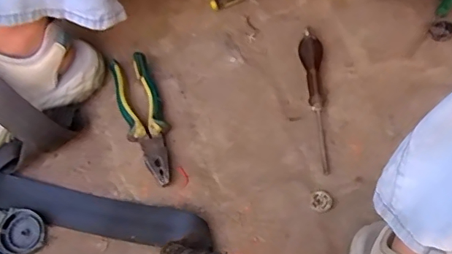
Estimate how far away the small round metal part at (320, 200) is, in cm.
58.2
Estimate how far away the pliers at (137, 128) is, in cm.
60.9
